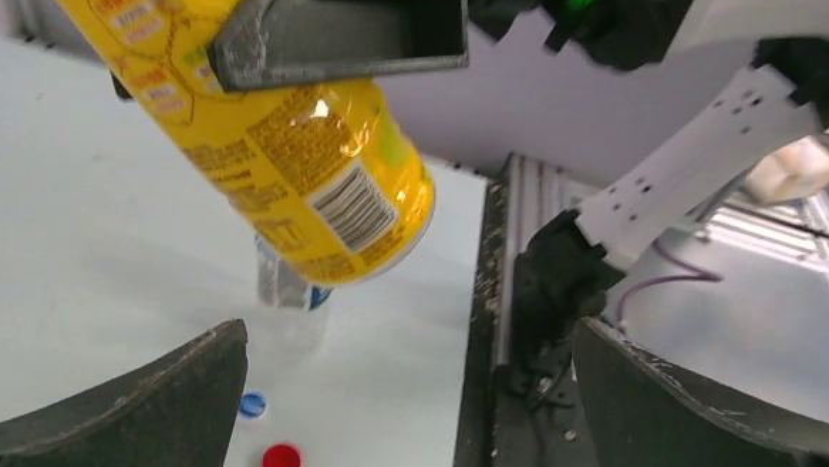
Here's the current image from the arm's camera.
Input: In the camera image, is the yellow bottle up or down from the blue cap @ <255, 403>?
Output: up
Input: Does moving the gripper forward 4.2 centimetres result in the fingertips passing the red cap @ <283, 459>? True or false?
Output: false
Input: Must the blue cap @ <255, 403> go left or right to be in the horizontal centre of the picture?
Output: right
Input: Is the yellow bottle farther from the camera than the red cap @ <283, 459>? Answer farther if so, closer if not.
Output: closer
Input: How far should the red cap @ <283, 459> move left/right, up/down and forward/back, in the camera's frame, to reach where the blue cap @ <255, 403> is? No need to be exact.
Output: 3 centimetres to the left, 4 centimetres up, 2 centimetres forward
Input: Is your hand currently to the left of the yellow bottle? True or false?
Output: false
